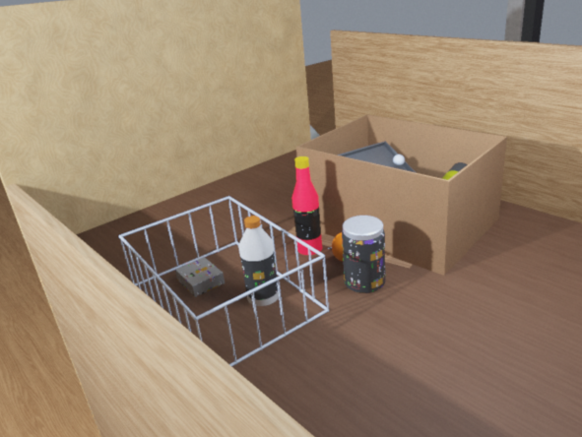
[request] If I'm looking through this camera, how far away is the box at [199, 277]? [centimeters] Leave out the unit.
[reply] 108.0
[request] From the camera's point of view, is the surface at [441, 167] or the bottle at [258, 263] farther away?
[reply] surface at [441, 167]
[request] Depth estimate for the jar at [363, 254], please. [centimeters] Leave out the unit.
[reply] 96.5
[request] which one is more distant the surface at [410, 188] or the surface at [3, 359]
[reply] surface at [3, 359]
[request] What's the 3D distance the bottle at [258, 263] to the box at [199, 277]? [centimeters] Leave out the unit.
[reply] 17.7
